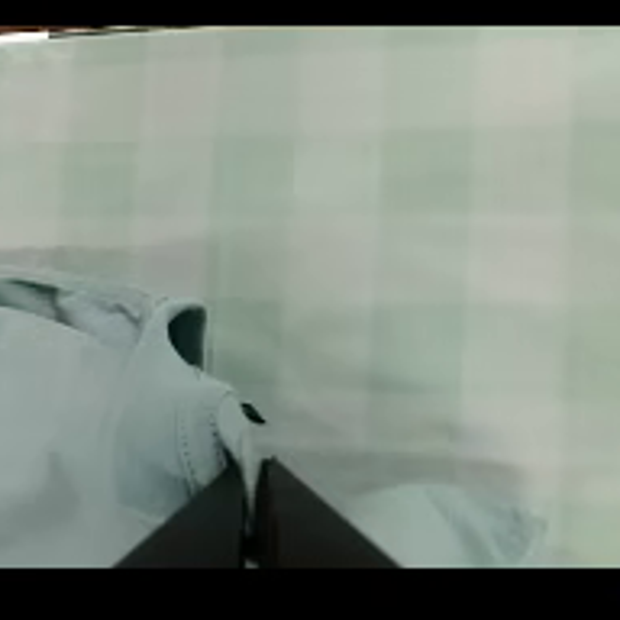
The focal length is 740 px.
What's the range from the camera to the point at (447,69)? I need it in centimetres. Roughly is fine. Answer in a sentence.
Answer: The camera is separated from the point at (447,69) by 33 centimetres.
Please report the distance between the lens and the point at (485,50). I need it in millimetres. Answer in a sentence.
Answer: Looking through the camera, the point at (485,50) is about 331 millimetres away.
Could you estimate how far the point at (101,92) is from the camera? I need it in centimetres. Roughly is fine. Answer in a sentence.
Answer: The point at (101,92) appears at a camera distance of 36 centimetres.
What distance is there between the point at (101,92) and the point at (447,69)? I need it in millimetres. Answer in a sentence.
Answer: The segment joining the point at (101,92) and the point at (447,69) has a length of 163 millimetres.
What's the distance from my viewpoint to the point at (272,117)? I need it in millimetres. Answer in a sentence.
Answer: The point at (272,117) sits 343 millimetres from the camera.
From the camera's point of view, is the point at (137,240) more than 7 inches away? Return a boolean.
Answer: true
